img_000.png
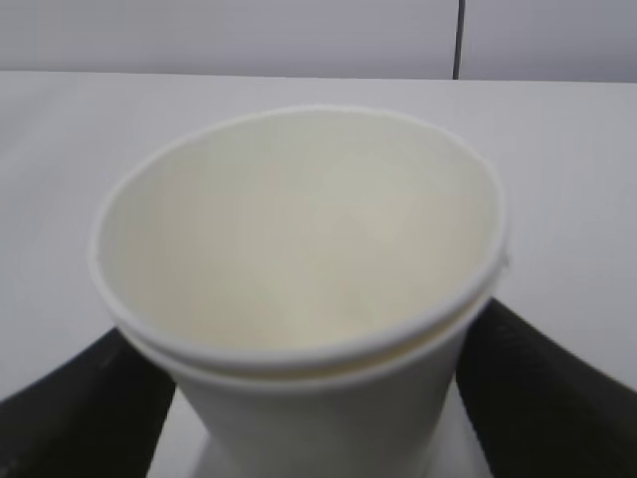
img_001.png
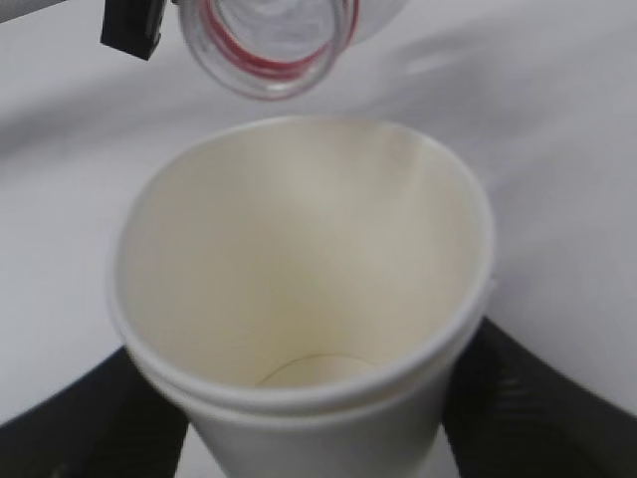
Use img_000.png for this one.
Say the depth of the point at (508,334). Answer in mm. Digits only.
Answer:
96
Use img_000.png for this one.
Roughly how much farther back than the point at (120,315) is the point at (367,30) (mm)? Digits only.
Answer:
252
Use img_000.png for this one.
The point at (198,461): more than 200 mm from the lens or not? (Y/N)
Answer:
N.
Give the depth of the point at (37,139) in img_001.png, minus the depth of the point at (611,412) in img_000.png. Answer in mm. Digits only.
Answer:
302
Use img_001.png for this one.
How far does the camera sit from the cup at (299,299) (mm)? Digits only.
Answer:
144
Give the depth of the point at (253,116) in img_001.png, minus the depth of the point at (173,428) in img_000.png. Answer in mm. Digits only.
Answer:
191
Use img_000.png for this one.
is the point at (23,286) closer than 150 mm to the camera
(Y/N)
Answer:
N.
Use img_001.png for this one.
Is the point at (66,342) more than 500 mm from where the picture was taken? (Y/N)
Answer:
N.
